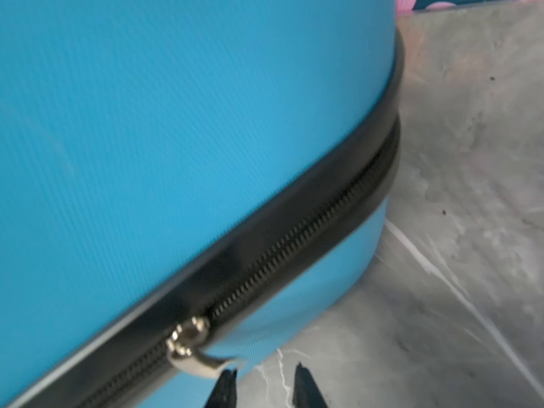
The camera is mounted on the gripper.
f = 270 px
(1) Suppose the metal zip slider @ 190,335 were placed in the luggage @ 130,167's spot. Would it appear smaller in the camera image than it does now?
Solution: no
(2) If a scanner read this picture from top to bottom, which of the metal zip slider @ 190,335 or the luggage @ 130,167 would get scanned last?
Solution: the metal zip slider
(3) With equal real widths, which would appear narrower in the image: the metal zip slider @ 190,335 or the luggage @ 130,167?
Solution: the metal zip slider
